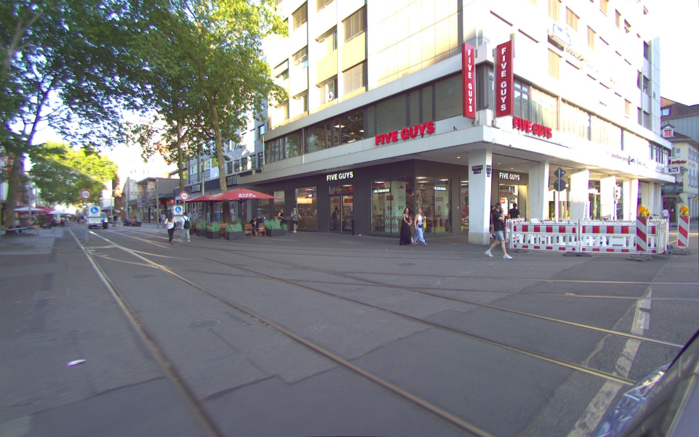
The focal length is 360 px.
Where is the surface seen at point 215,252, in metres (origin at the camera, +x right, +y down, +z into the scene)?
(-5.06, 1.42, 14.14)

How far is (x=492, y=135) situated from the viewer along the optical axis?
1411 cm

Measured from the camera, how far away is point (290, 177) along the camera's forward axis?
2808 centimetres

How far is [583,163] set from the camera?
2234cm

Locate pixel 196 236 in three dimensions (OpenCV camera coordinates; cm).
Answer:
(-978, 138, 2381)

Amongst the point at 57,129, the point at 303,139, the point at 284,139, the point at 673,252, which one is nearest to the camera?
the point at 673,252

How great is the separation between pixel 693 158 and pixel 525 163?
4108cm

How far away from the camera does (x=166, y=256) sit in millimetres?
13246

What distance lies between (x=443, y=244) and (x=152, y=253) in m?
11.8

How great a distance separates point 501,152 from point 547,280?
12583mm

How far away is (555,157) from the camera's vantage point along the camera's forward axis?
19728 millimetres

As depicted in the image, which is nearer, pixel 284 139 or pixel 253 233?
pixel 253 233

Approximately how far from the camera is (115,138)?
32647mm

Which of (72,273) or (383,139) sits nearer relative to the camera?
(72,273)

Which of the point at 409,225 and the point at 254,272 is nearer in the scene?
the point at 254,272

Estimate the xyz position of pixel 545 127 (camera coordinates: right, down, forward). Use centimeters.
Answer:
(961, -401, 1733)

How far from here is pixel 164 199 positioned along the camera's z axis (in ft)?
211

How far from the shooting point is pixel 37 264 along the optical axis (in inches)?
452

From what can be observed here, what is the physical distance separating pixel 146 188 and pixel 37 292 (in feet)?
229

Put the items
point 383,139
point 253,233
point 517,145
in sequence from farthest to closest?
point 253,233 → point 383,139 → point 517,145

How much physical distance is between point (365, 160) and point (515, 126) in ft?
24.7

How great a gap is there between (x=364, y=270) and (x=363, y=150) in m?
11.0

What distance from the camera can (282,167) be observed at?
26.4 metres
